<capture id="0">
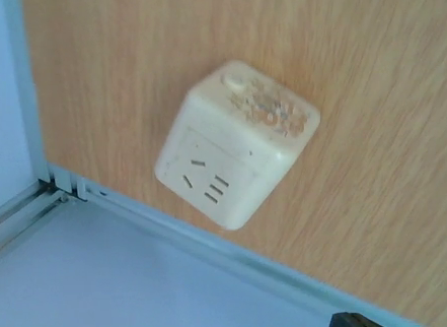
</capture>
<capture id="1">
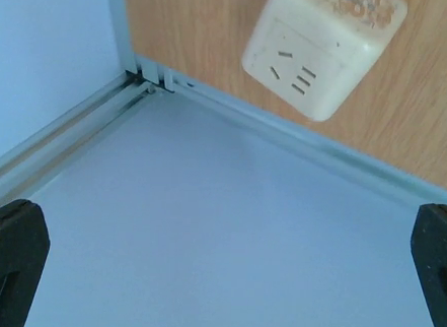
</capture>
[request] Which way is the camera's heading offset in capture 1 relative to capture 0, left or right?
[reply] left
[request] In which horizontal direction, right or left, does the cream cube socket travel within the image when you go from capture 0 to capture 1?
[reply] right
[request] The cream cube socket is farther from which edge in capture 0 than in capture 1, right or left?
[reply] right
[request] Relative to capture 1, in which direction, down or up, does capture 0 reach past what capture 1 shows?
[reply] up
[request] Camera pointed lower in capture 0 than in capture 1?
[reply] no
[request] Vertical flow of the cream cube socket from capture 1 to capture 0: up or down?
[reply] down
